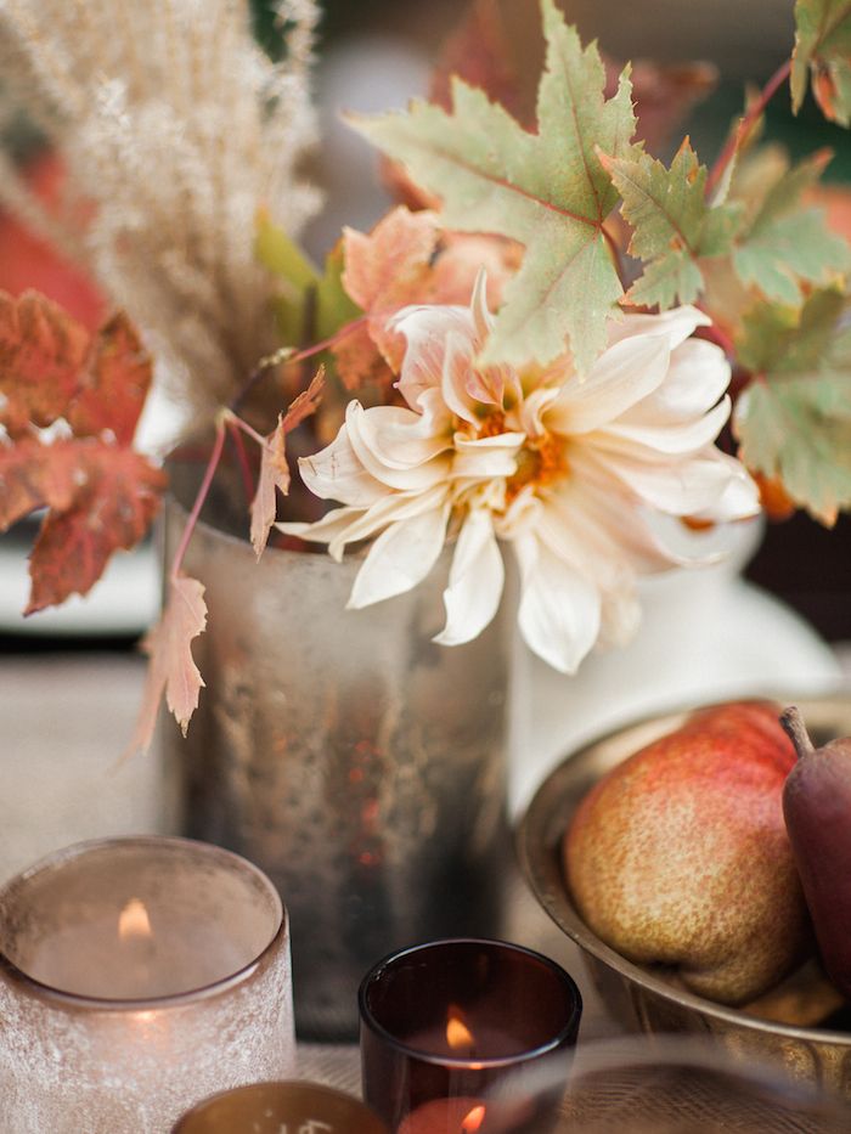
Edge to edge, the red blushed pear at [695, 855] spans 8 cm.
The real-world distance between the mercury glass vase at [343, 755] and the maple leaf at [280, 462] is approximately 11 cm.
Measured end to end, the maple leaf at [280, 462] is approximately 5 cm.
